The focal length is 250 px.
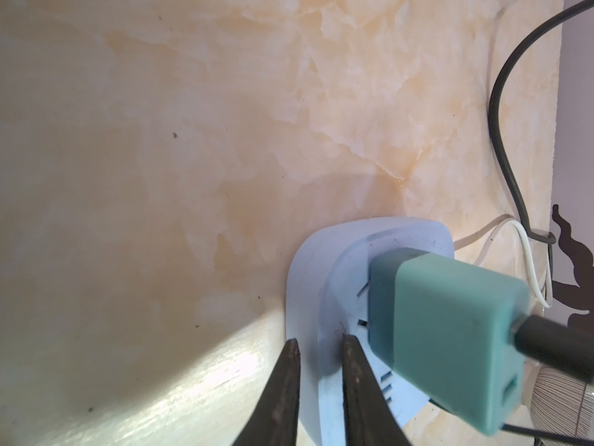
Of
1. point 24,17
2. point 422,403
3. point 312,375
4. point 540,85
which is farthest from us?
point 540,85

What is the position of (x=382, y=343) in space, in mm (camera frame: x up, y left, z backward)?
(-44, -34, -96)

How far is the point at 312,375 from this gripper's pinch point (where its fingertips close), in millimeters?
8

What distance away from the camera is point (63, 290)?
0.08 m

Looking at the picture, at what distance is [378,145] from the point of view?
139mm

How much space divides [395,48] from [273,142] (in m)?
0.10

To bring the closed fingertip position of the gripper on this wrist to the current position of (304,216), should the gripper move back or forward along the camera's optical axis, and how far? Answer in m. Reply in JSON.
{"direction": "forward", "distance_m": 0.023}

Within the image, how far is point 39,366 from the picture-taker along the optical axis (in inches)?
3.13

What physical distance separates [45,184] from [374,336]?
0.385 ft

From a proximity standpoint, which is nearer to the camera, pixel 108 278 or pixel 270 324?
pixel 108 278

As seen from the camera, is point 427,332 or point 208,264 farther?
point 208,264

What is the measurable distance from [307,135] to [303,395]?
105 millimetres

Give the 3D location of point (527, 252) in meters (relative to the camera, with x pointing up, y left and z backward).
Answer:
(-0.032, -0.268, -0.269)

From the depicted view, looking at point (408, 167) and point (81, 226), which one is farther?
point (408, 167)

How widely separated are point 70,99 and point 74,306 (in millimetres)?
57

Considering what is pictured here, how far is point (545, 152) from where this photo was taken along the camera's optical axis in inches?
11.24

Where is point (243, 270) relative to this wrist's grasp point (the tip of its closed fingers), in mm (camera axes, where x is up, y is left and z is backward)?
(29, 30, -11)

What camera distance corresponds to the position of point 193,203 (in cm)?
9.5

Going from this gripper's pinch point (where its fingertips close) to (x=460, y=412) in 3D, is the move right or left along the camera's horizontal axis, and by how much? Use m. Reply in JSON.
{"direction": "right", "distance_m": 0.042}

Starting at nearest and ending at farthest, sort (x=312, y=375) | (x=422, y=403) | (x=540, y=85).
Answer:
(x=312, y=375) < (x=422, y=403) < (x=540, y=85)

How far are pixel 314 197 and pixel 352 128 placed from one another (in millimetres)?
42

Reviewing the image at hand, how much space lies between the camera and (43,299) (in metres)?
0.08

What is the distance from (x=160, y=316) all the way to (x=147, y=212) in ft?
0.12

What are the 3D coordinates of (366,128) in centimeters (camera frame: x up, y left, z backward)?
(4.9, -3.8, -13.3)

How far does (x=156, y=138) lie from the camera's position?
87mm

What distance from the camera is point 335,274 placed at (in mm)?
94

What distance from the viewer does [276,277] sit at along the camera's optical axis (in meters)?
0.12
